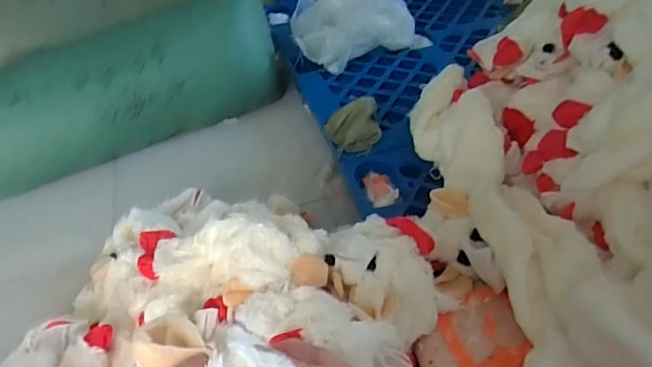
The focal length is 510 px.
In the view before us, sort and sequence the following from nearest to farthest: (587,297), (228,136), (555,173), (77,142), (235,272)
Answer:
(587,297)
(235,272)
(555,173)
(77,142)
(228,136)

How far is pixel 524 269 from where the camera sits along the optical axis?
0.928 metres

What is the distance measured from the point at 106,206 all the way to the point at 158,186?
0.160 metres

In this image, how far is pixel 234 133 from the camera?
1.786m

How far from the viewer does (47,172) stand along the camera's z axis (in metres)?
1.556

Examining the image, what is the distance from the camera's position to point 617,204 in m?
0.977

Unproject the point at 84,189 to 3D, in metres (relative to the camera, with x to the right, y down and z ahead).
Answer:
(-0.735, 0.017, 1.566)

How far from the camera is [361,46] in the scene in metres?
1.825

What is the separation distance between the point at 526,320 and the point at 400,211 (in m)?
0.422

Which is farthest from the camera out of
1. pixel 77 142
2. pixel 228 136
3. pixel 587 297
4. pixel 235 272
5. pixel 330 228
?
pixel 228 136

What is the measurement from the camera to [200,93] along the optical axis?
1.711 meters

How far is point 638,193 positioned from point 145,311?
0.954m

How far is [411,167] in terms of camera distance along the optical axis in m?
1.348

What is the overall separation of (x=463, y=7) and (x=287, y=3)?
0.846m

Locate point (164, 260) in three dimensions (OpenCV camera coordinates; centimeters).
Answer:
(-31.9, 15.3, 101.8)

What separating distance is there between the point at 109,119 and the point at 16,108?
0.791 feet

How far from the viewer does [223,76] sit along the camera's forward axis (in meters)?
1.749

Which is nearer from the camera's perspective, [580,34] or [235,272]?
[235,272]

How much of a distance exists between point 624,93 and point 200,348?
0.961 metres

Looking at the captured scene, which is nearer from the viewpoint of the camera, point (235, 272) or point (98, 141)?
point (235, 272)

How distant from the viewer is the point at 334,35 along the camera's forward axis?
177.2 cm

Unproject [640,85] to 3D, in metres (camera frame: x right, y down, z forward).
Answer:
(0.603, -0.188, 0.974)

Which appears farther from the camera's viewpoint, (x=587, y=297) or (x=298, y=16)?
(x=298, y=16)
